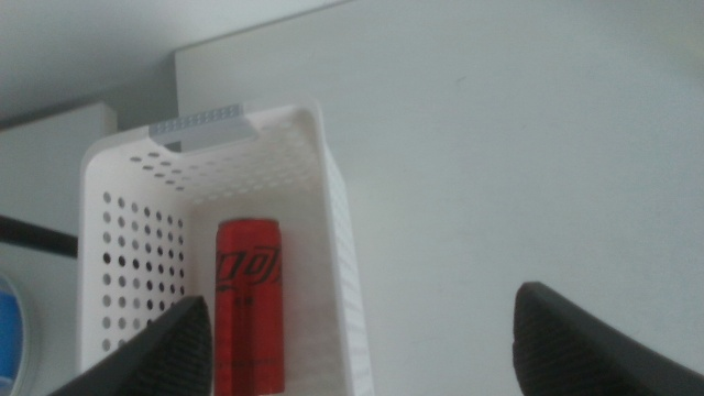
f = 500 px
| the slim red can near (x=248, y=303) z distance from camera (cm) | 39.4 |
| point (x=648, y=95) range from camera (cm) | 43.0 |
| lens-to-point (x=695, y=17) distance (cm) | 44.0 |
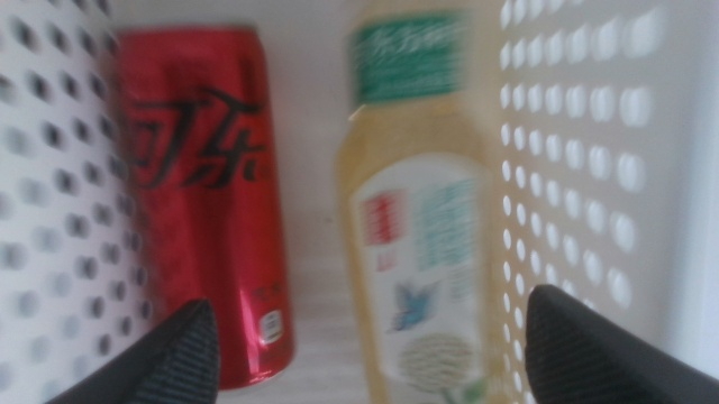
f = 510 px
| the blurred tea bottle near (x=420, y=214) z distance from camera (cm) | 19.2 |
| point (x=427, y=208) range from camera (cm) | 19.1 |
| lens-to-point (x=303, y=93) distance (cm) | 24.5 |
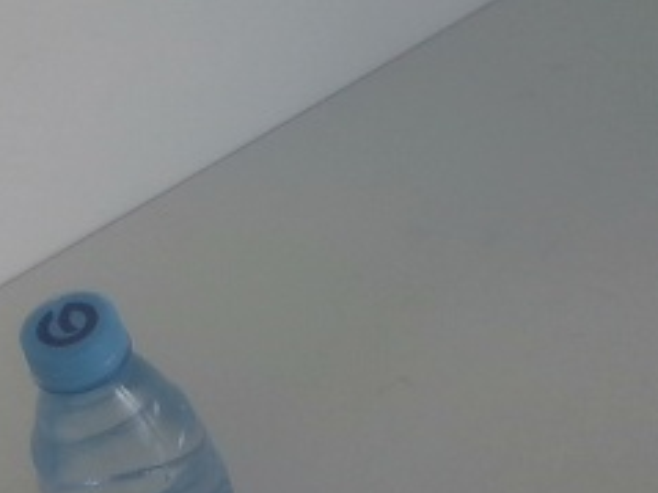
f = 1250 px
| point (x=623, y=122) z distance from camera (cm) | 71.1 |
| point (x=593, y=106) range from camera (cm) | 73.2 |
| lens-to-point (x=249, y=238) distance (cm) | 69.6 |
